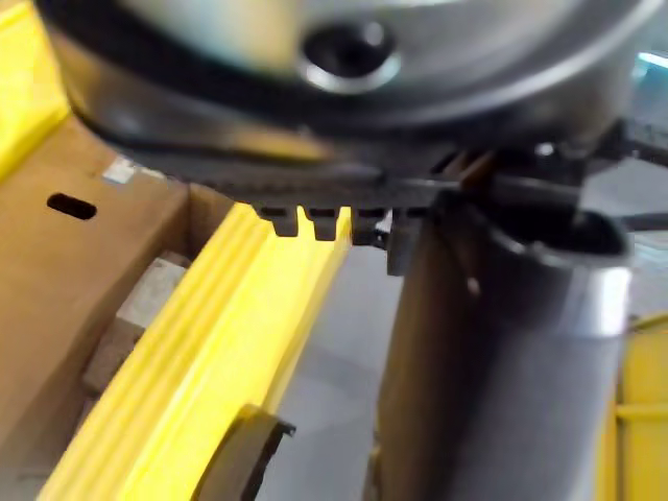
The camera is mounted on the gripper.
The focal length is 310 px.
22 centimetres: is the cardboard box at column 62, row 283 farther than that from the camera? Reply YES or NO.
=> YES
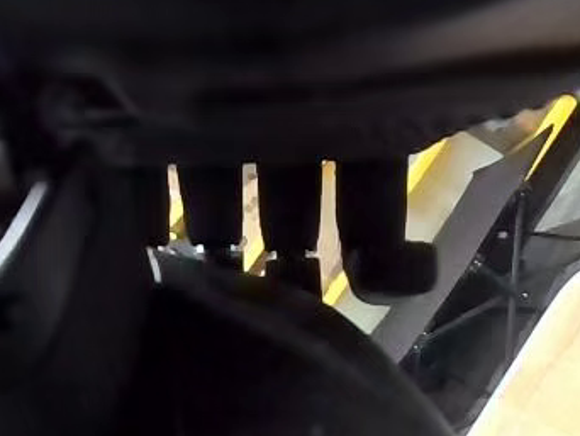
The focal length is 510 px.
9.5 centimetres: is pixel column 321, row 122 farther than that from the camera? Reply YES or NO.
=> NO
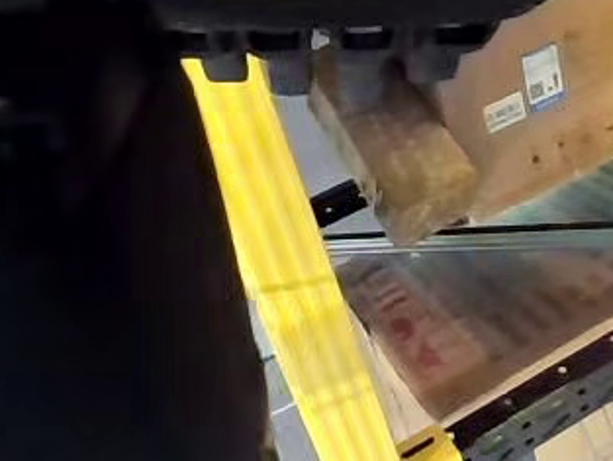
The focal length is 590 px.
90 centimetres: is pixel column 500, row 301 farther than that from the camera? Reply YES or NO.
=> NO
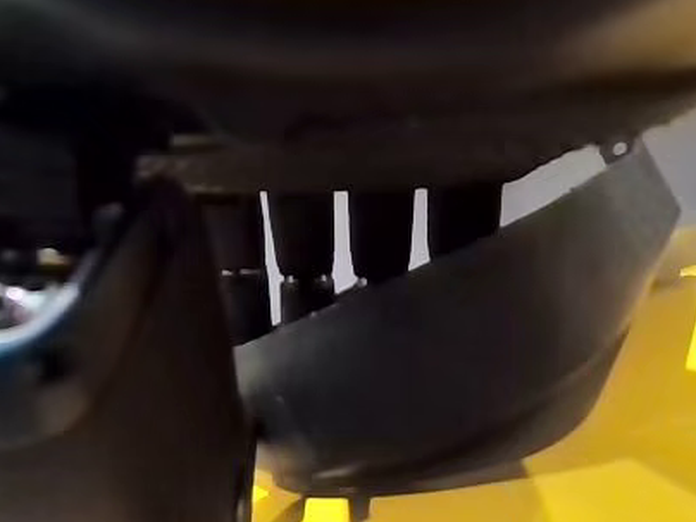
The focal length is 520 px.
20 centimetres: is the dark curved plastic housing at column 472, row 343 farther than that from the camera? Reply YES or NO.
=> NO
